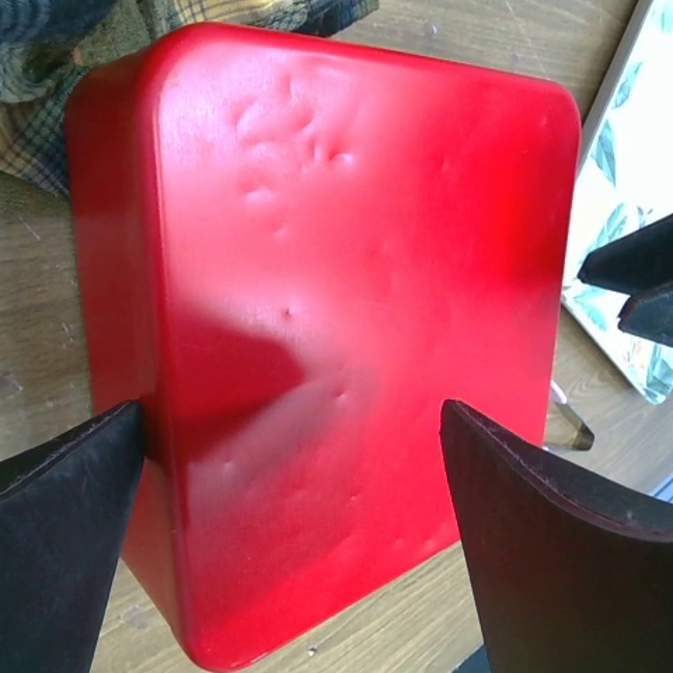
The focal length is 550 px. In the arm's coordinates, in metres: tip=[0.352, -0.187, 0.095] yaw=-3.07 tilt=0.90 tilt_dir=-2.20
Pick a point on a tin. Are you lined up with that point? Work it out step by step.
Tin: at (328, 323)
Spot straight below the gripper: (284, 408)
Offset right in the image ~ 0.015 m
Offset up in the image ~ 0.022 m
Image right, in the arm's axes = (cos(yaw), sin(yaw)) = (cos(-3.07), sin(-3.07)) = (-0.997, -0.072)
Image up, in the arm's axes = (-sin(yaw), cos(yaw)) = (0.072, -0.997)
Move = offset right * image right + offset up * image up = 0.015 * (-0.997, -0.072) + 0.022 * (0.072, -0.997) = (-0.013, -0.023) m
Target = tip + move = (0.352, -0.187) + (-0.013, -0.023) = (0.339, -0.210) m
Distance to move = sqrt((-0.013)**2 + (-0.023)**2) = 0.026 m
Lined up (within 0.02 m)? 0.026 >= 0.02, so no
